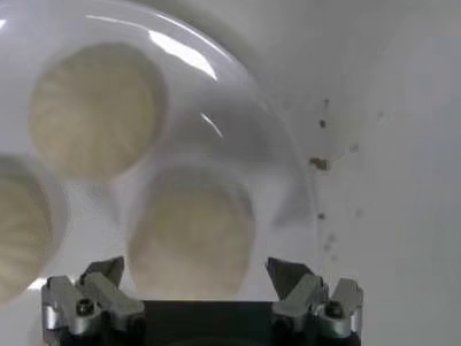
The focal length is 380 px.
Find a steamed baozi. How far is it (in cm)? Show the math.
Location: (190, 232)
Edges: (129, 243), (252, 243)
Size in pixels = 252 − 129 = 123 px
Actual size ≈ 8.5 cm
Depth = focal length × actual size / size in pixels = 380 × 8.5 / 123 = 26.3 cm
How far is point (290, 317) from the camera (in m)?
0.147
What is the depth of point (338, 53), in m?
0.281
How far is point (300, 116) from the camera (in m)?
0.276
